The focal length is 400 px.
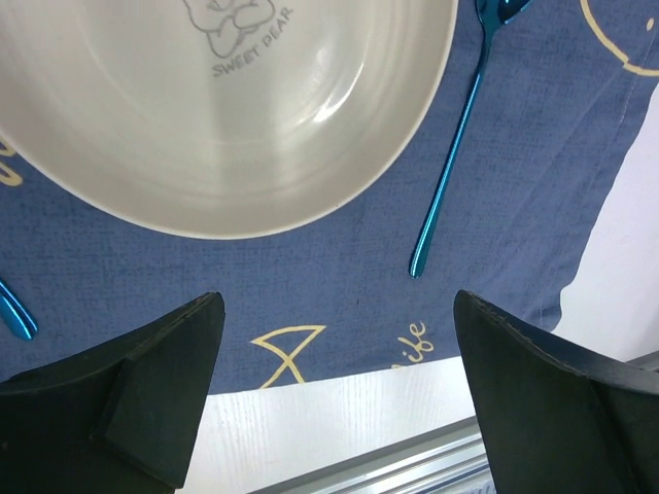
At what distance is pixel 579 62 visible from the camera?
24.2 cm

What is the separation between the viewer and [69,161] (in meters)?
0.160

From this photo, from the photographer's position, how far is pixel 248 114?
0.191m

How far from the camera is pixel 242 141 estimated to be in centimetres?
19.5

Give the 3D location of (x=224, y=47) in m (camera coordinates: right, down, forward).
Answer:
(-0.048, -0.088, 0.175)

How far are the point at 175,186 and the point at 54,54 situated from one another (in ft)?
0.218

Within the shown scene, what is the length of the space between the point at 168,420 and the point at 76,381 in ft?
0.130

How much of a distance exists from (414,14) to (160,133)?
5.16 inches

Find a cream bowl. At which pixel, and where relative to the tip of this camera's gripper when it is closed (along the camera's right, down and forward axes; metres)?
(257, 133), offset (-0.038, -0.075, 0.047)

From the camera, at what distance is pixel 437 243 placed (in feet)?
0.895

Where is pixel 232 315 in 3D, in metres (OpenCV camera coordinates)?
(-0.062, 0.041, 0.243)

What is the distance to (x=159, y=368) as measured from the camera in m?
0.097

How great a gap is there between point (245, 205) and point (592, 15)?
8.95 inches

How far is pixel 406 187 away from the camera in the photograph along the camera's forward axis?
0.243m

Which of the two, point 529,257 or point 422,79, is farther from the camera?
point 529,257

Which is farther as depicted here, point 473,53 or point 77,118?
point 473,53

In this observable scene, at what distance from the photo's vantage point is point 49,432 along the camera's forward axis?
2.41 inches

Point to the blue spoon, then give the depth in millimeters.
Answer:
[452,166], 248 millimeters

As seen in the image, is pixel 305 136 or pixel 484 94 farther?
pixel 484 94
